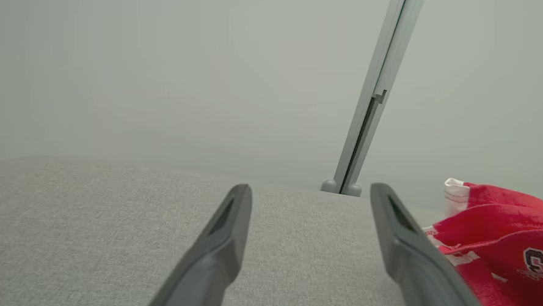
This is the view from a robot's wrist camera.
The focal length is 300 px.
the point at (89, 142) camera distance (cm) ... 78.4
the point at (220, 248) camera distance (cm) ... 7.7
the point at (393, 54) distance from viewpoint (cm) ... 68.6
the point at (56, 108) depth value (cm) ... 75.0
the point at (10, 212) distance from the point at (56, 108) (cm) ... 51.3
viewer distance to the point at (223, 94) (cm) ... 73.3
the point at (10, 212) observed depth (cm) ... 31.9
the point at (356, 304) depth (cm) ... 25.5
